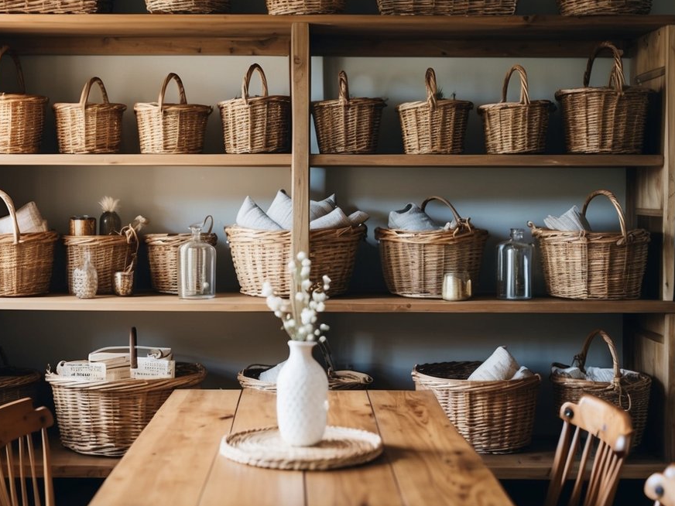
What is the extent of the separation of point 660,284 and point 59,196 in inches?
101

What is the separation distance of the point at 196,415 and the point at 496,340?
1.89 metres

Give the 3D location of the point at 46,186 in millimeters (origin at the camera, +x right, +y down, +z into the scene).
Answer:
(-1294, -294, 3872)

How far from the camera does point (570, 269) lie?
3519 millimetres

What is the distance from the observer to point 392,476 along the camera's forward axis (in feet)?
6.23

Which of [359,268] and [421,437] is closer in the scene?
[421,437]

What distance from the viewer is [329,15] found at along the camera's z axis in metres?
3.41

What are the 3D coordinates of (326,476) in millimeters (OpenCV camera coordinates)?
(-24, 475, 1882)

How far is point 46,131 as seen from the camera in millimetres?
3865

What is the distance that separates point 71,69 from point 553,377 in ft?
8.02

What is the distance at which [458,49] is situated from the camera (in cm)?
386

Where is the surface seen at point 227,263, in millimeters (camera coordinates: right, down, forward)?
(-484, 46, 3879)

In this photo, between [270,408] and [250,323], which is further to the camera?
[250,323]

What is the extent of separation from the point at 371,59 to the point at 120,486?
8.31ft

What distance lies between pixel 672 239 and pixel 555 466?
1456mm

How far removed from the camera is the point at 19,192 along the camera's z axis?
387 centimetres

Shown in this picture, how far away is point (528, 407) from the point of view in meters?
3.52

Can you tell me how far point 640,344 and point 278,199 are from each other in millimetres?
1668

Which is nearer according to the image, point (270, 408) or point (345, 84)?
point (270, 408)

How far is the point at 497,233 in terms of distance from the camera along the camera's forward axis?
3.94 meters

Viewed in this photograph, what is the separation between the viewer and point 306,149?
344cm
